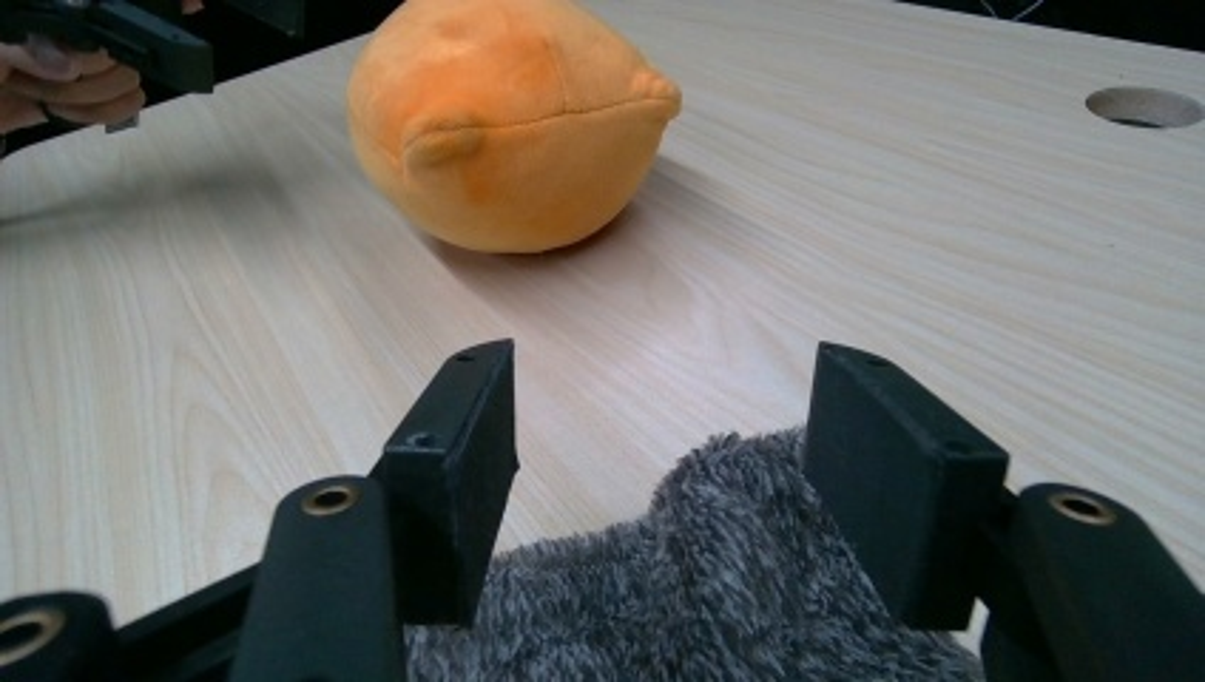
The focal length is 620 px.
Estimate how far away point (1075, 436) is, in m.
0.185
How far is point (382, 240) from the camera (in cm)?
31.5
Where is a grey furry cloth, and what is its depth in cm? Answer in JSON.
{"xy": [717, 589], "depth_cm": 12.6}
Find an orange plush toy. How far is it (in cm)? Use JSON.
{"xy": [512, 106], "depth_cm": 22.0}
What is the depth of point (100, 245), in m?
0.351
